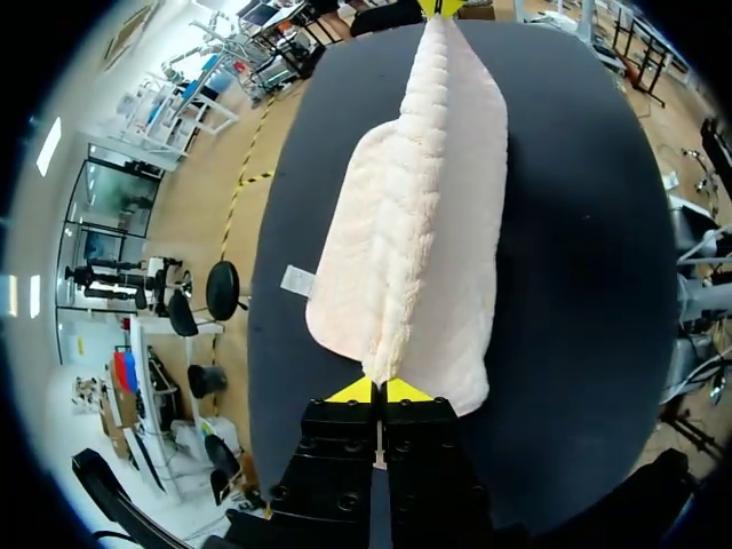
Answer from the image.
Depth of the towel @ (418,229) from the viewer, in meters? ~0.099 m.
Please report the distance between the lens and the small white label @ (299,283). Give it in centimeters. ~32.8 cm.
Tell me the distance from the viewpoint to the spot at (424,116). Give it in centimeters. ~9.9 cm.
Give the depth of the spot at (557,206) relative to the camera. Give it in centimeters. ~21.2 cm.
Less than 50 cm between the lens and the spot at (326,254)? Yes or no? Yes.
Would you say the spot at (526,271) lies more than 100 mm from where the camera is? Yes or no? Yes.
